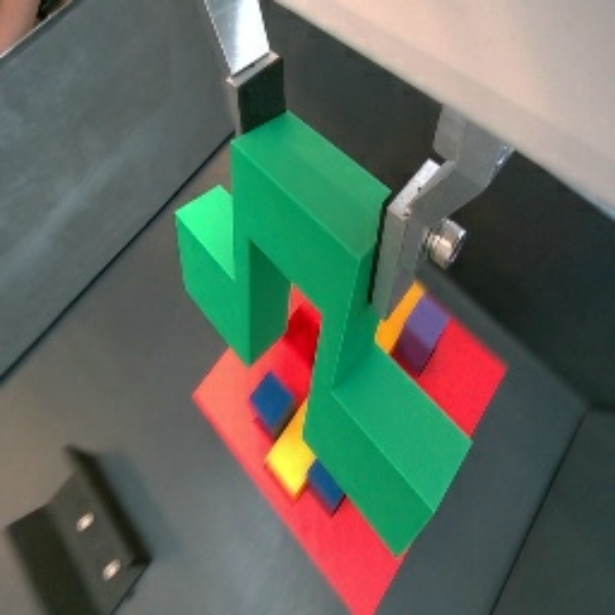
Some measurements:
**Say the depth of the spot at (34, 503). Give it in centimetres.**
42.1

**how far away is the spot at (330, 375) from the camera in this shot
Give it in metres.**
0.148

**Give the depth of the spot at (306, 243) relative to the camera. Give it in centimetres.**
12.9

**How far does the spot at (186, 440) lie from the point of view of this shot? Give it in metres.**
0.431

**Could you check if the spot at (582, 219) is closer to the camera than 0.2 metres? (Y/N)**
N

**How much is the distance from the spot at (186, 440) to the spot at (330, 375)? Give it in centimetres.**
33.2

